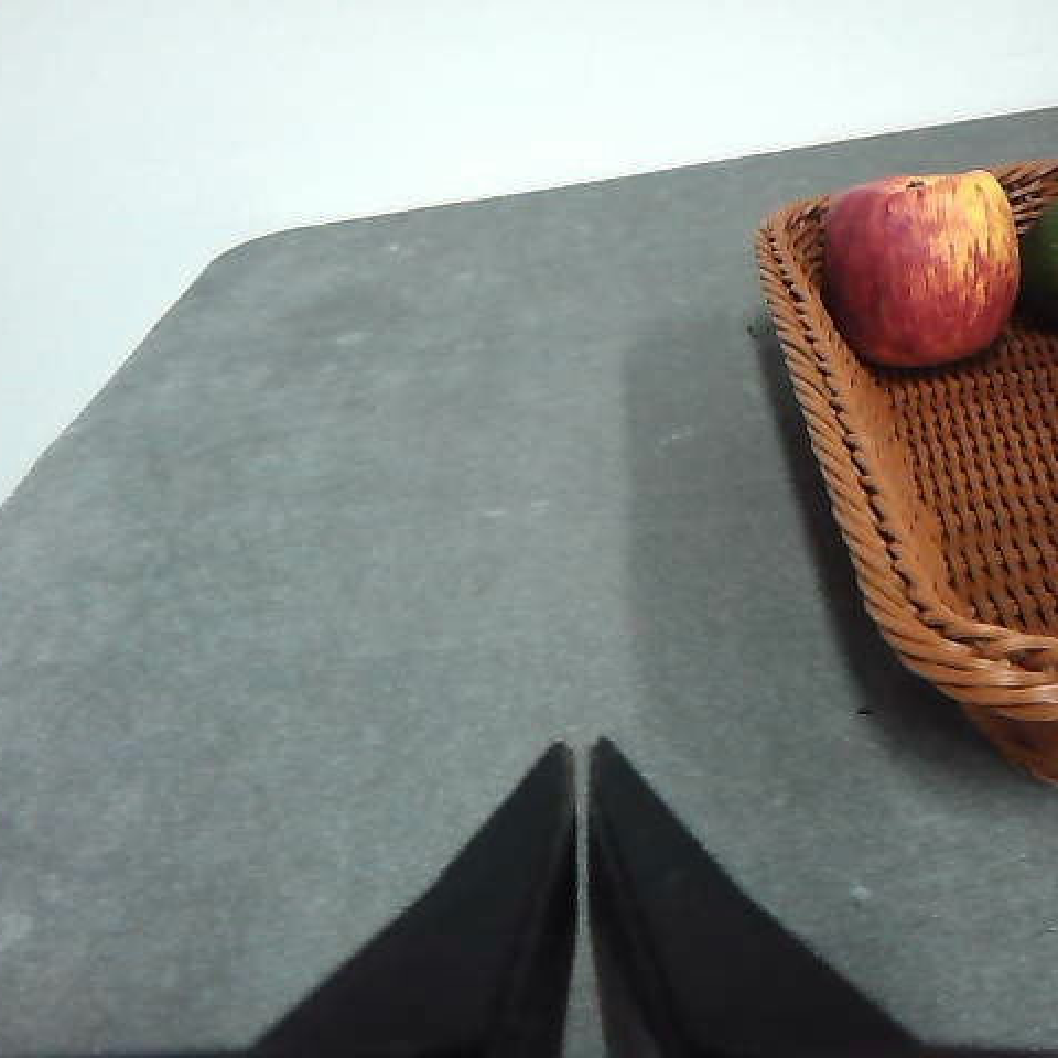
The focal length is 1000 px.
Q: The gripper's maximum opening is 1 inch. Is the apple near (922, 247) too wide to go between the fingers?
A: yes
Q: On screen, relative to the wicker basket near (970, 472), is the apple up or down?
A: up
